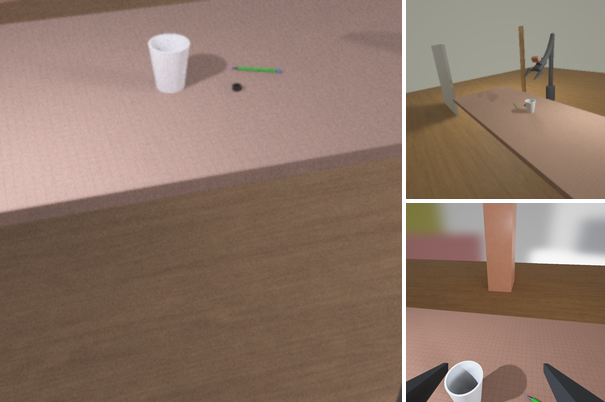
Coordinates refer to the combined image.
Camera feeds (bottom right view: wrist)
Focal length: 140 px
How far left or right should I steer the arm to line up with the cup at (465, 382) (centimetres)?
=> left 8.1
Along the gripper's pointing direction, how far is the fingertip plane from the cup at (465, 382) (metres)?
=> 0.174
